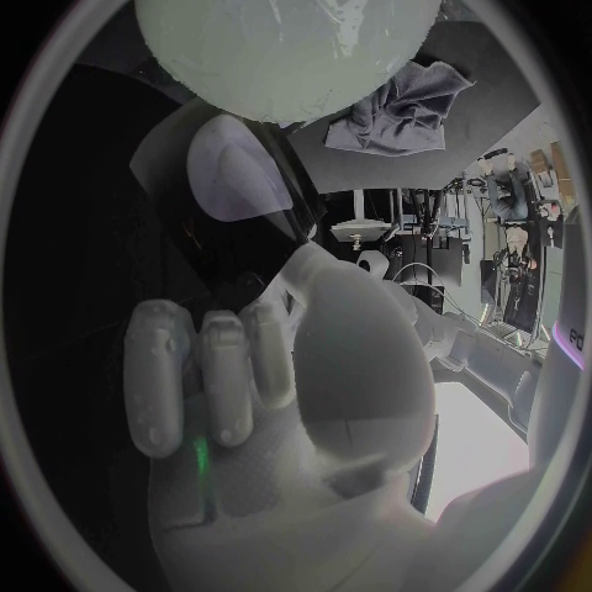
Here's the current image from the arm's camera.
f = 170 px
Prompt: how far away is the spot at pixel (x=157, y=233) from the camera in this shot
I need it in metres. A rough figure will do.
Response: 0.41 m

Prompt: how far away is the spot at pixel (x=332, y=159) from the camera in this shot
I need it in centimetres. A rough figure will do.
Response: 38 cm

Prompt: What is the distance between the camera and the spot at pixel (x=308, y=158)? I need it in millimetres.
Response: 383 mm

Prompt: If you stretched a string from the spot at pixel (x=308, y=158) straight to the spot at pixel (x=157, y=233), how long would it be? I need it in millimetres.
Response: 495 mm

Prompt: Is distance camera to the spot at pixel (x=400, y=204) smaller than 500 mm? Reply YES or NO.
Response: NO

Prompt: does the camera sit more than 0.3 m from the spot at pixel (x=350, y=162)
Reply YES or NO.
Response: YES

